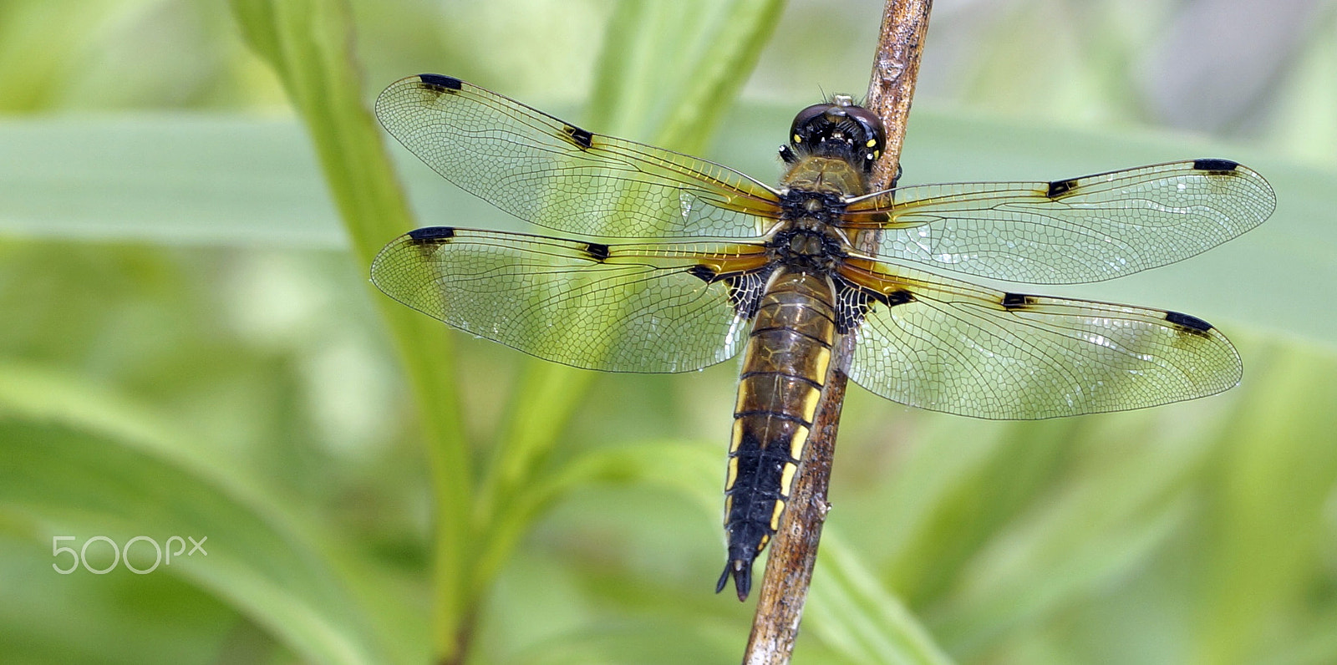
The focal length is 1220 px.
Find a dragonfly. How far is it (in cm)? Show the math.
Location: (806, 274)
Edge pixels: (392, 241), (1227, 341)
Size in pixels = √((1227 - 392)² + (341 - 241)²) = 841 px
Actual size ≈ 7.0 cm
Depth = focal length · actual size / size in pixels = 1220 · 7.0 / 841 = 10.2 cm
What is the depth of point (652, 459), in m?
0.090
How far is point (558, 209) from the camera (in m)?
0.099
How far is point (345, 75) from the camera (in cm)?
8.1
